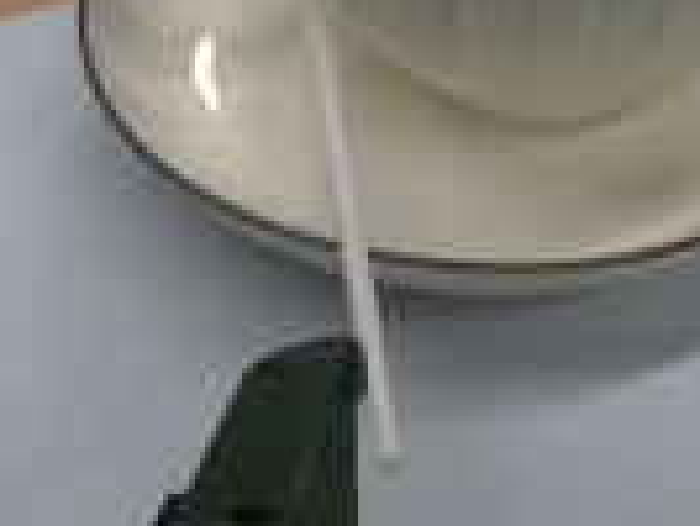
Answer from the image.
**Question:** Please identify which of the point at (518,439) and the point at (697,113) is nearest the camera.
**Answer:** the point at (518,439)

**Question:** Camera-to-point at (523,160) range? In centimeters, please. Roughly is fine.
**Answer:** 26 cm

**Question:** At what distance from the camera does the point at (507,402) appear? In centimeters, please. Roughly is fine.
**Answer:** 22 cm

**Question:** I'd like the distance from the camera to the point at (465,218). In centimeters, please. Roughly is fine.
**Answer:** 25 cm

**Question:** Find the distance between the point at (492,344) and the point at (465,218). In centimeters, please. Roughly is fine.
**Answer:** 3 cm

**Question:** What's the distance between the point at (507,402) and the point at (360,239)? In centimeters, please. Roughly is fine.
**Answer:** 5 cm

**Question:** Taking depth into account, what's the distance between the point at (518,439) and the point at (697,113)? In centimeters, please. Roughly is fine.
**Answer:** 10 cm

